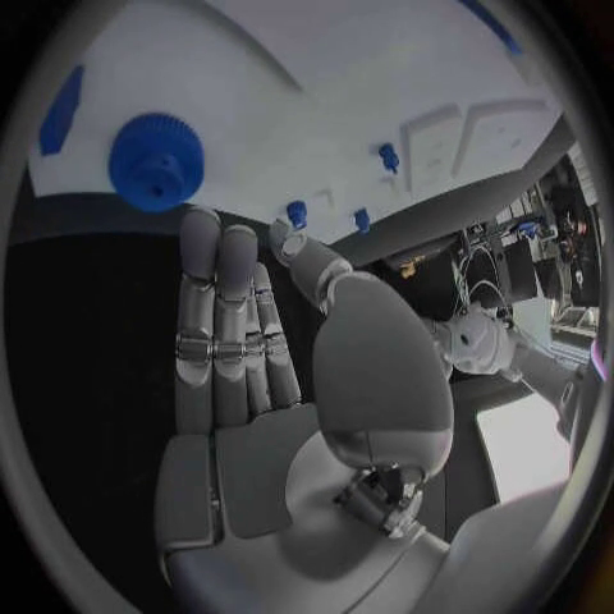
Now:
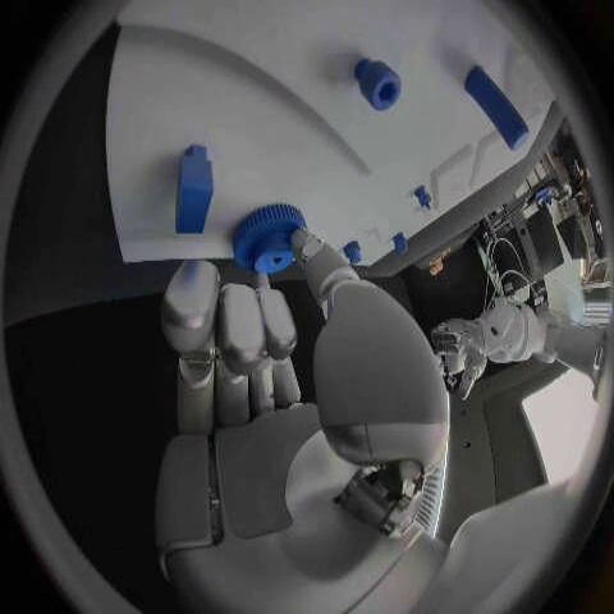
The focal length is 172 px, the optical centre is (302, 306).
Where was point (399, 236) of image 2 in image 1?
[362, 212]
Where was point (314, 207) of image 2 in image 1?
[227, 135]
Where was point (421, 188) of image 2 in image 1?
[388, 146]
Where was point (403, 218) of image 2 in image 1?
[366, 186]
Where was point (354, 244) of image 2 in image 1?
[300, 206]
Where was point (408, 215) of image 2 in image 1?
[373, 185]
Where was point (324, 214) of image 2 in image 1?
[245, 148]
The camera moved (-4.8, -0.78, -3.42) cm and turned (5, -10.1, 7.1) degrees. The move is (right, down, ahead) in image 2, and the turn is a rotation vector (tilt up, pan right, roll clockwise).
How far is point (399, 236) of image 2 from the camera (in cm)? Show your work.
In image 1: (362, 212)
Lens distortion: too large to triangulate
Depth by eye ≈ 24.1 cm
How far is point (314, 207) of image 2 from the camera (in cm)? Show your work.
In image 1: (227, 135)
Lens distortion: too large to triangulate
Depth by eye ≈ 12.6 cm
